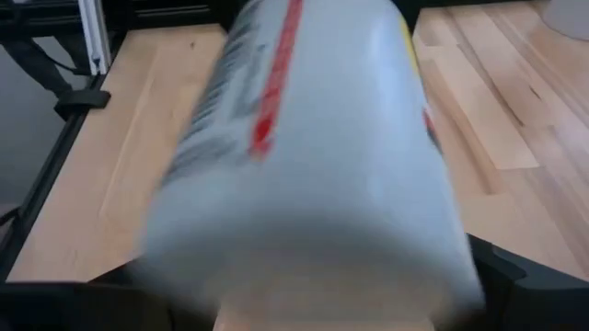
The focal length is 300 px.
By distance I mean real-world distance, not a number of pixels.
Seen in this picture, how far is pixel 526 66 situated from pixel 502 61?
2.8cm

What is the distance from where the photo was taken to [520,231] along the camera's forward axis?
0.792 ft

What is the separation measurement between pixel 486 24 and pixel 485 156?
0.256 metres

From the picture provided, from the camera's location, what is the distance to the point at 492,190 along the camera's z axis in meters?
0.265

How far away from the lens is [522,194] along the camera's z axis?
261 millimetres

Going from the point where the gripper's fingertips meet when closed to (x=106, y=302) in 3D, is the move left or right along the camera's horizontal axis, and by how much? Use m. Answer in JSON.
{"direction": "left", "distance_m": 0.038}

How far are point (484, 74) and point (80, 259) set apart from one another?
18.28 inches

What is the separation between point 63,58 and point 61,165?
0.208 metres

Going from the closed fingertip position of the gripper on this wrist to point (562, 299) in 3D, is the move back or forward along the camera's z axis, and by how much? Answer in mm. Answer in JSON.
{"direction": "back", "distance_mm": 60}

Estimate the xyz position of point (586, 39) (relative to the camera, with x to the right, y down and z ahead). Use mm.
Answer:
(385, -168, 389)

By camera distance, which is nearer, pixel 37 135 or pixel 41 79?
pixel 37 135

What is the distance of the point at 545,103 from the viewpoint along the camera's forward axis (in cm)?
32.7

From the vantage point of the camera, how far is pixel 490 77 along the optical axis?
35.6 centimetres

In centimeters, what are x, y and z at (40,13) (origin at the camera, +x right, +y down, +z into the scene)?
(-38.4, -23.6, 45.1)

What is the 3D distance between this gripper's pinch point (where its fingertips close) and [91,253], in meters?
0.230

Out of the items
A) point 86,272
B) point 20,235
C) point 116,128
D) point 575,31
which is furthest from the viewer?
point 575,31

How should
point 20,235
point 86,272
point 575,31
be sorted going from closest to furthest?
point 86,272, point 20,235, point 575,31

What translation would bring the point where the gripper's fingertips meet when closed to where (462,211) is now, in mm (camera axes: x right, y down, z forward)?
(135, 19, 145)

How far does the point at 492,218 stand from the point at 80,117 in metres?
0.439

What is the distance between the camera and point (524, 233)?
0.240 m

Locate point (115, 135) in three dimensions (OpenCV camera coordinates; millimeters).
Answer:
(-194, -35, 325)

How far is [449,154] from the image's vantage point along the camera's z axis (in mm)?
291

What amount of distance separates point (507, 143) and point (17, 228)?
466 mm

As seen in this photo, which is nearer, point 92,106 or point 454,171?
point 454,171

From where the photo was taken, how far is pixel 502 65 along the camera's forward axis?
36.9 centimetres

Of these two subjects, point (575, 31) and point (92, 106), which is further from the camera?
point (575, 31)

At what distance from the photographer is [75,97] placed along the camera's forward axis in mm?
353
